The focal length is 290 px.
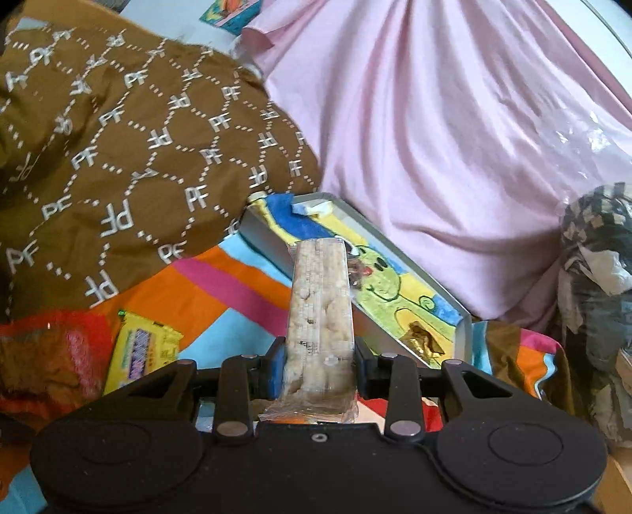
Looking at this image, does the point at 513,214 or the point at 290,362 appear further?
the point at 513,214

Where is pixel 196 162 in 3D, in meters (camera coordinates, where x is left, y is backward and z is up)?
(0.147, -0.313, 0.130)

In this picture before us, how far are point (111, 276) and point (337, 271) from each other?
18.8 centimetres

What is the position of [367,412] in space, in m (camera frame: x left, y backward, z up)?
(-0.047, -0.263, -0.137)

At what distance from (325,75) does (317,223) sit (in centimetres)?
31.4

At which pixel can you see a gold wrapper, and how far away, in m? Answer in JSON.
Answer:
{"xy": [418, 339], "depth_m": 0.367}

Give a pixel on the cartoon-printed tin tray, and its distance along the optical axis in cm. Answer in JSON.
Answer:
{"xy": [384, 279], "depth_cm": 48.2}

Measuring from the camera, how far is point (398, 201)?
547 millimetres

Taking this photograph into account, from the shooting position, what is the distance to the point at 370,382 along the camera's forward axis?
0.099 meters

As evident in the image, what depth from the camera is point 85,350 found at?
0.490 ft

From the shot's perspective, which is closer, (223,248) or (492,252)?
(223,248)

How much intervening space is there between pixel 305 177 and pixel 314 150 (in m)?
0.099

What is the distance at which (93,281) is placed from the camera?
18.3 centimetres

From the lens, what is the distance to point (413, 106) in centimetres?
51.2

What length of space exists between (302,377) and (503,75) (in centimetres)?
74.4

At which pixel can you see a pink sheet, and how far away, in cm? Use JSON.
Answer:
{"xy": [434, 118], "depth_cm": 51.5}

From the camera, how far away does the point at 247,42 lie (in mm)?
525

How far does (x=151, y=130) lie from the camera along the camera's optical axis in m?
0.288

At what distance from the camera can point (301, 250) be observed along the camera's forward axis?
0.190m

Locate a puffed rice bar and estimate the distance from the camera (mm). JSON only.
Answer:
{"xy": [320, 300], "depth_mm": 154}

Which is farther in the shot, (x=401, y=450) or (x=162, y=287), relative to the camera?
(x=162, y=287)
